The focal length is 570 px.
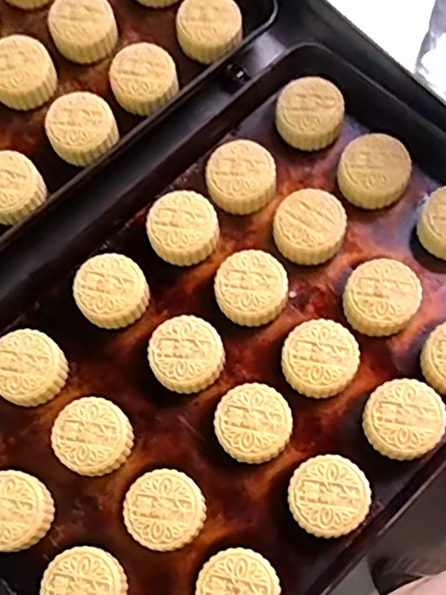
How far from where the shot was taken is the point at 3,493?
1.523 ft

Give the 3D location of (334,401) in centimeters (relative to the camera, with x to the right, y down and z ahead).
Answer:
(10.3, 9.9, 50.8)

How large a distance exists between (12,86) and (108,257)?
218mm

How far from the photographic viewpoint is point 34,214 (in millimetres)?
612

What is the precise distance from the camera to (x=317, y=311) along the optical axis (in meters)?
0.550

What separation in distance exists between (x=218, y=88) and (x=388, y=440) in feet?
1.427

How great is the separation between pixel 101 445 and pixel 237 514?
0.134 meters

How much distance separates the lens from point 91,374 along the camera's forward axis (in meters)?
0.541

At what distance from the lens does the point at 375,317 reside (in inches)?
20.29

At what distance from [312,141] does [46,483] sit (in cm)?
42.5

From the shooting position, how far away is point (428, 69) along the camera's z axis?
623 mm

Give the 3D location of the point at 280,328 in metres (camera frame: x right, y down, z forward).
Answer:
(0.056, 0.035, 0.546)

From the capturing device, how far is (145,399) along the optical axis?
0.523m

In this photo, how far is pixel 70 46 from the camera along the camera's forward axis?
667 mm

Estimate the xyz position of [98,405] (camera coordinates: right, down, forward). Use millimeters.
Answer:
(-110, 100, 497)

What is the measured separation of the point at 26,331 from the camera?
0.533 meters

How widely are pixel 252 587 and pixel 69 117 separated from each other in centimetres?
48.1
